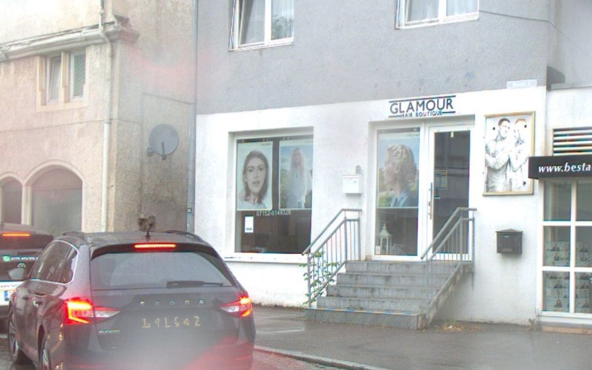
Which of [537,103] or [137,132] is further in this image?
[137,132]

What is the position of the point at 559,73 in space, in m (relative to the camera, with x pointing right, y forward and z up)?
(4.25, 15.91, 1.72)

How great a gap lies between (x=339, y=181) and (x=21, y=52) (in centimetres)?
1003

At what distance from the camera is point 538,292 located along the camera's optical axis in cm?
1552

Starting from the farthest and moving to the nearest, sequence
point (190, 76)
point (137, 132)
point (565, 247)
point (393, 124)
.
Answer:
point (190, 76)
point (137, 132)
point (393, 124)
point (565, 247)

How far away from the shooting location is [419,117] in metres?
17.2

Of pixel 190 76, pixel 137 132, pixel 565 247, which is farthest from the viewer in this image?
pixel 190 76

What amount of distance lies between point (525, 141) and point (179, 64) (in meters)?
10.5

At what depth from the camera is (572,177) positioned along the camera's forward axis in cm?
1493

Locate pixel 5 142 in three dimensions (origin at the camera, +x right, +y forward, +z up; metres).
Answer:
(-7.10, 24.89, 0.96)

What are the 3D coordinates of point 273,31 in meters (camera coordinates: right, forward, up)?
(-0.42, 19.56, 2.85)

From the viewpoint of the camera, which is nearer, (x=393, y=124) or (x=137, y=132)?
(x=393, y=124)

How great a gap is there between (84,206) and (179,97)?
333 cm

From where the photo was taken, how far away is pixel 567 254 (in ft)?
50.2

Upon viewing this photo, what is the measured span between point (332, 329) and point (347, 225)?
11.6 ft

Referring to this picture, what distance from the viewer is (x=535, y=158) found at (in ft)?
50.2

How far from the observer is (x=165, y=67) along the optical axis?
23364mm

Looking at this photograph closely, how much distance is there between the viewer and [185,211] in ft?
78.6

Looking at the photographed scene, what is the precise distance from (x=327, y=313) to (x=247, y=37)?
645 cm

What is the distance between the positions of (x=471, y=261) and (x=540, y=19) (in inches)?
153

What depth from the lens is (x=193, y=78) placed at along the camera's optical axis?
24249 mm

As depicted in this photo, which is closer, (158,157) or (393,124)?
(393,124)

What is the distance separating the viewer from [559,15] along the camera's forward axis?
631 inches
